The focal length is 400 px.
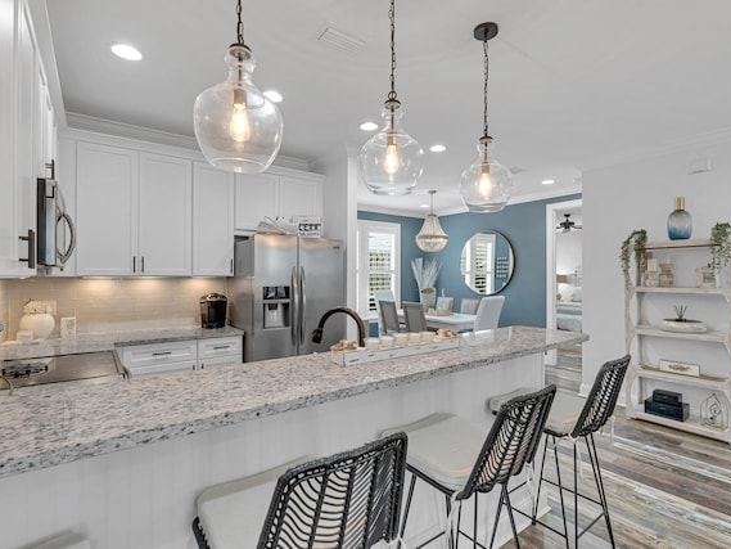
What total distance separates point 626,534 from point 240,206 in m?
3.50

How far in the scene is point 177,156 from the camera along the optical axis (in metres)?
3.26

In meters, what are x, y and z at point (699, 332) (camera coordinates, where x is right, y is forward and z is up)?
(2.82, 3.36, -0.49)

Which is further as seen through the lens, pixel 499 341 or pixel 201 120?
pixel 499 341

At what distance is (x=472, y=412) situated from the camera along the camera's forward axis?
193cm

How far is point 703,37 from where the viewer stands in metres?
2.01

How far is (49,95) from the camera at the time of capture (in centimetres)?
221

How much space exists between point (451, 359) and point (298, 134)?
8.40ft

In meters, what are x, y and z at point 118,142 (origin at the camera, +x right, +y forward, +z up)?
(-1.86, 3.02, 1.00)

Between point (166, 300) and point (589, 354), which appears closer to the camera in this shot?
point (166, 300)

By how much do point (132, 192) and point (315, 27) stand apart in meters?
2.01

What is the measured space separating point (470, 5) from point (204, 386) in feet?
6.15

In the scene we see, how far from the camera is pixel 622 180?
12.9 feet

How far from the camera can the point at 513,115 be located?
9.77 feet

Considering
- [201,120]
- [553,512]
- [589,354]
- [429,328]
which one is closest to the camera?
[201,120]

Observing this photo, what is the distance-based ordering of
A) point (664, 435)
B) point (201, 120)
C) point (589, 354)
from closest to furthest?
1. point (201, 120)
2. point (664, 435)
3. point (589, 354)

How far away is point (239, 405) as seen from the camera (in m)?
1.00

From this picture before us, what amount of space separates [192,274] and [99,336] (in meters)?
0.82

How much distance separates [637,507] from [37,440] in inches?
114

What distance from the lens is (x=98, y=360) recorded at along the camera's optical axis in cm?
242

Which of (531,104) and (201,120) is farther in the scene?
(531,104)

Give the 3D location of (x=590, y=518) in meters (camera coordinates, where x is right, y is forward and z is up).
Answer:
(1.26, 2.23, -1.37)

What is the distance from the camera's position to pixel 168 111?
2.94 m
